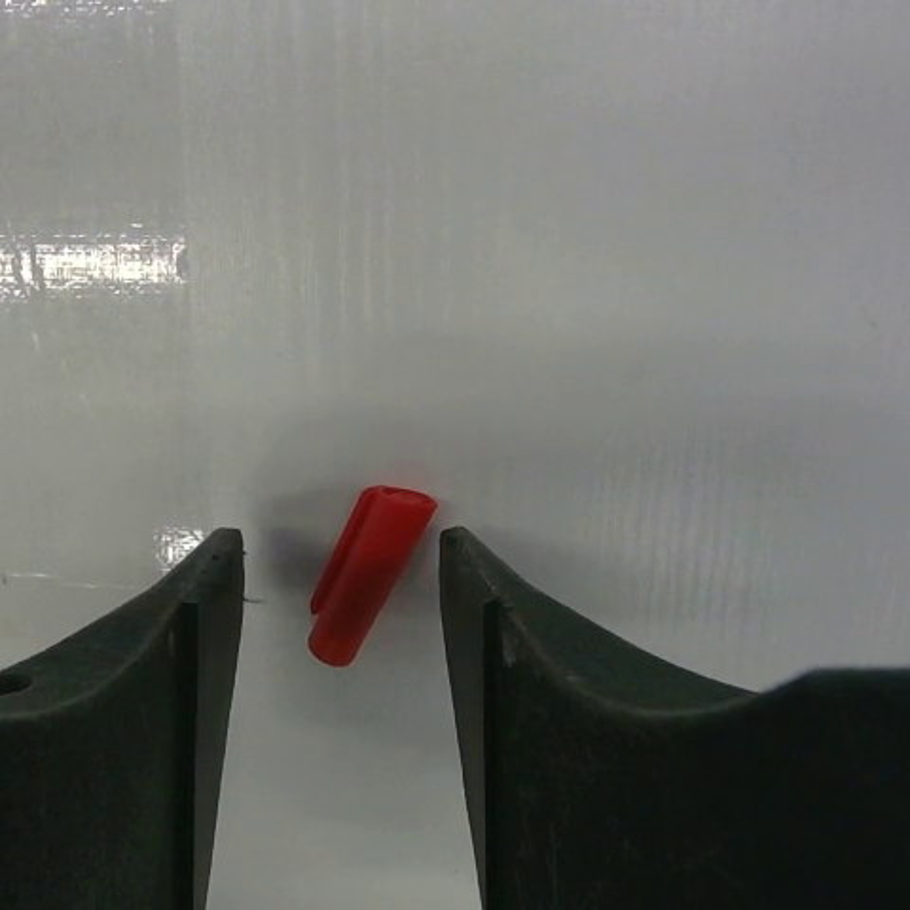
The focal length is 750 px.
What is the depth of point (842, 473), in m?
0.15
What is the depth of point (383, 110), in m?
0.14
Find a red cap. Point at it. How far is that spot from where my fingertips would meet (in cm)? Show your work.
Where the fingertips would meet: at (340, 544), depth ≈ 15.0 cm
Red cap: at (391, 516), depth ≈ 14.8 cm
Forward = object depth - fingertip depth = 14.8 - 15.0 = -0.2 cm
Right of the fingertips ≈ 1.0 cm
Down from the fingertips ≈ -0.6 cm
Distance = √(forward² + right² + down²) = √((-0.2)² + 1.0² + (-0.6)²) = 1.2 cm
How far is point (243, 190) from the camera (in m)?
0.14
